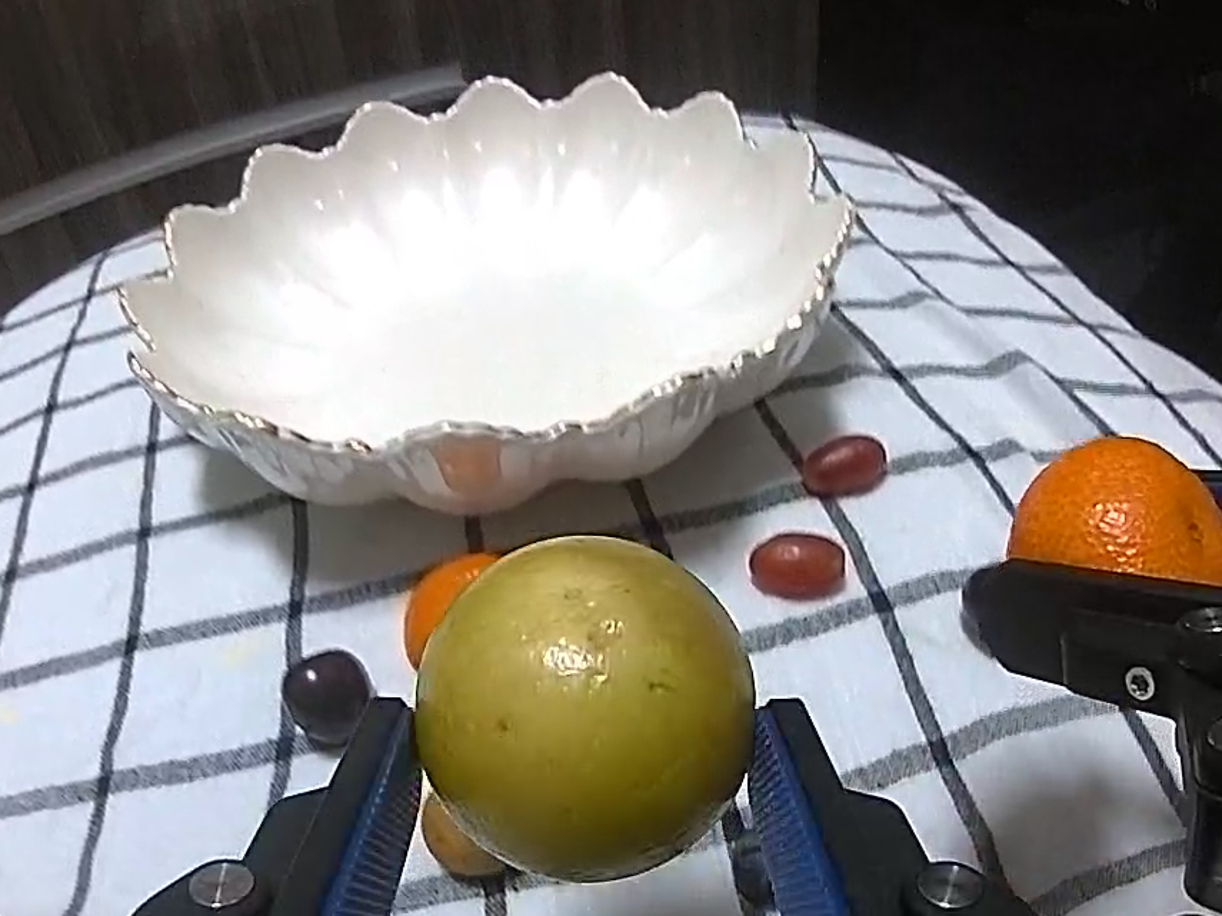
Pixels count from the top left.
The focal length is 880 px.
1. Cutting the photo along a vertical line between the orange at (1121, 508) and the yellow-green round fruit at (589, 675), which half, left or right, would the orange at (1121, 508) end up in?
right
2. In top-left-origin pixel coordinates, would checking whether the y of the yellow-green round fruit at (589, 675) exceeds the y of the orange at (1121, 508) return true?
yes
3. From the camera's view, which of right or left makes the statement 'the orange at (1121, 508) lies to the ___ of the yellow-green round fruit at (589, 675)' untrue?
left
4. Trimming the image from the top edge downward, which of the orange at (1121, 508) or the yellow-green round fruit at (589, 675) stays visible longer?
the yellow-green round fruit
